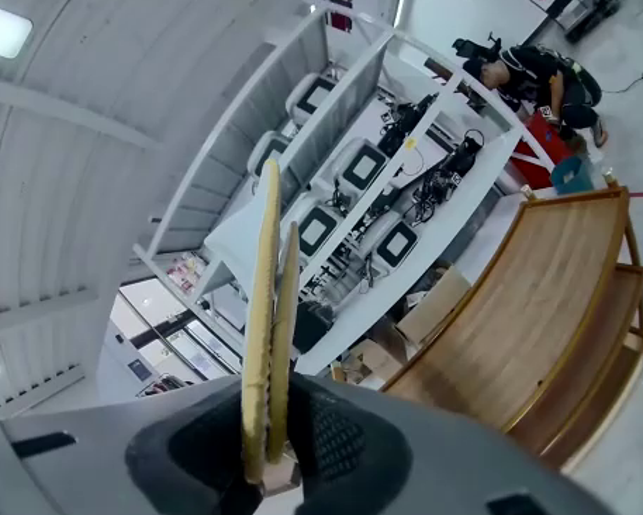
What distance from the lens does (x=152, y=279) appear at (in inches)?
204.42

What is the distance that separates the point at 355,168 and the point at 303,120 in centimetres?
38.3

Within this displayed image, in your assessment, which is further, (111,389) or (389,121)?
(111,389)

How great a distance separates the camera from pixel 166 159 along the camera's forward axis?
1587 mm

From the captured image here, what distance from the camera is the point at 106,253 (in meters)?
1.544

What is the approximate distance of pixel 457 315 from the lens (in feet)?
1.577

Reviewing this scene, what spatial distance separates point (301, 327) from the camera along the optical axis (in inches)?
51.73

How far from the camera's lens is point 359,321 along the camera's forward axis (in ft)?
3.675

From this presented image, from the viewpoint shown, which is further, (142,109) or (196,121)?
(196,121)

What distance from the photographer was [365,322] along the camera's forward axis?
106.2 cm

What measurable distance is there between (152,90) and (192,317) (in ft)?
18.699

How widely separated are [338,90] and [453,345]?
111.0 centimetres

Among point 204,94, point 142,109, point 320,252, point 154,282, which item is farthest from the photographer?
point 154,282

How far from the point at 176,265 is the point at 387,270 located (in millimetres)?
1217

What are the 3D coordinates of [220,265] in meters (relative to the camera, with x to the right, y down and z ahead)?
(-0.550, 0.039, 1.071)

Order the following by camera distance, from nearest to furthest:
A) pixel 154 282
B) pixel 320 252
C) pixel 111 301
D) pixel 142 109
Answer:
1. pixel 320 252
2. pixel 142 109
3. pixel 111 301
4. pixel 154 282

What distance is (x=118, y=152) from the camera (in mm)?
1159

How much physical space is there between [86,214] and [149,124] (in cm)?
99.3

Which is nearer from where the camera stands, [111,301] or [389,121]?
[389,121]

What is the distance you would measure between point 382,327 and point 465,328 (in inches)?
31.97

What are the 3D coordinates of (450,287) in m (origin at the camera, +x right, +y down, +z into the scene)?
(0.635, 0.137, 0.997)

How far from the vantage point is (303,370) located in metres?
1.157

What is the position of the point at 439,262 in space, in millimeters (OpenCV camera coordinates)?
(660, 21, 1161)
